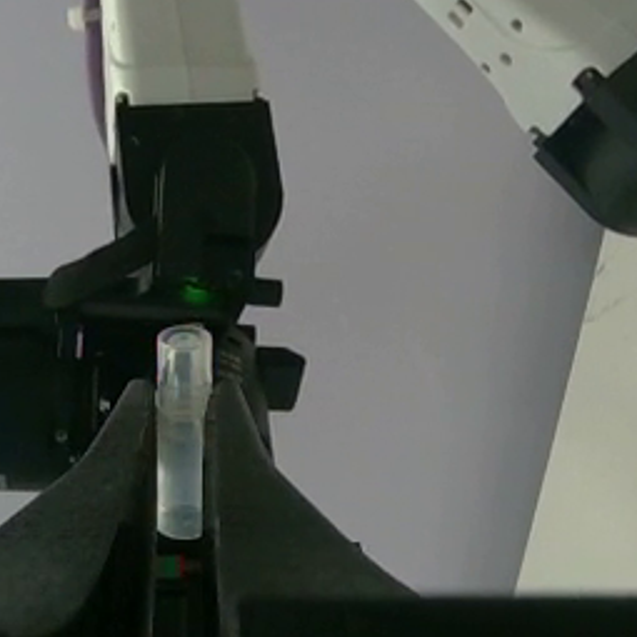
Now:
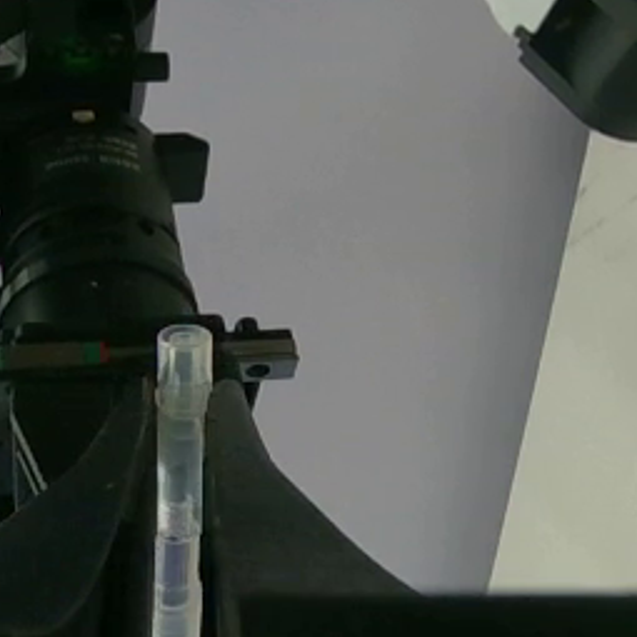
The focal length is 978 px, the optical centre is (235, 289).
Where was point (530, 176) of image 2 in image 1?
[550, 249]
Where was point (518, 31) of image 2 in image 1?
[533, 130]
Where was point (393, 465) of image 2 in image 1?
[406, 530]
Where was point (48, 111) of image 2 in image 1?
moved
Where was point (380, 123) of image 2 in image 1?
[403, 194]
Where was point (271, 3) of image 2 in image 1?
[299, 75]
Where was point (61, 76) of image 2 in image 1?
moved
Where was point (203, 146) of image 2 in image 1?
moved
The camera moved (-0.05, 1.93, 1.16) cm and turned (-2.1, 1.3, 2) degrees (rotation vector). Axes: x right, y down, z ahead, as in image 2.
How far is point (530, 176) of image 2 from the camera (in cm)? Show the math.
In image 1: (550, 249)
Lens distortion: small
Without the rotation = (550, 249) rotated by (2.1, -1.3, -2) degrees = (524, 203)
Parallax in y = 203 − 176 = 27 px
Pixels from centre = 203 − 289 = -86 px
Depth = (focal length × move down − pixels from centre × move ahead) ÷ parallax = (978 × 1.93 − (-86) × 1.16) ÷ 27 = (1887.54 − (-99.76)) ÷ 27 = 1987.3 ÷ 27 = 73.6 cm
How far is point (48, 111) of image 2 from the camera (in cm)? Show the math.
In image 1: it moved, so can't triangulate
Depth by eye ≈ 31.4 cm
